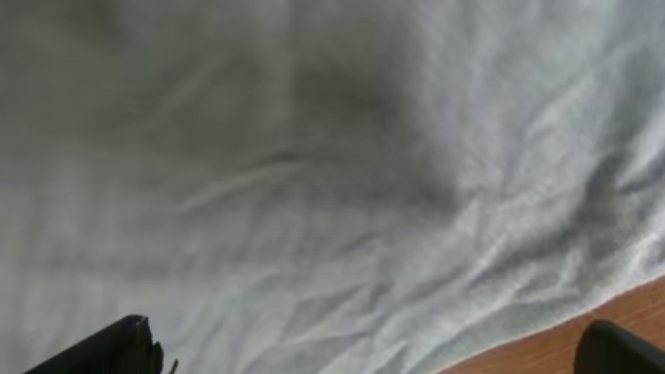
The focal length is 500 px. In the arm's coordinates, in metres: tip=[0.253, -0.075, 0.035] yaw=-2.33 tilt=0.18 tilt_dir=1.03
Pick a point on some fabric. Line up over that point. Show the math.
Fabric: at (334, 124)
Spot straight below the gripper: (396, 213)
Gap right in the image: about -0.017 m
Gap up in the image: about 0.025 m
Image right, in the arm's axes = (cos(yaw), sin(yaw)) = (cos(-2.33), sin(-2.33)) = (-0.688, -0.725)
Image up, in the arm's axes = (-sin(yaw), cos(yaw)) = (0.725, -0.688)
Move = gap right * image right + gap up * image up = -0.017 * (-0.688, -0.725) + 0.025 * (0.725, -0.688) = (0.030, -0.005) m
Goal = tip + move = (0.253, -0.075) + (0.030, -0.005) = (0.283, -0.080) m
Length of the move = sqrt(0.030^2 + (-0.005)^2) = 0.030 m
Lined up to begin with (within 0.02 m)? 0.030 >= 0.02, so no
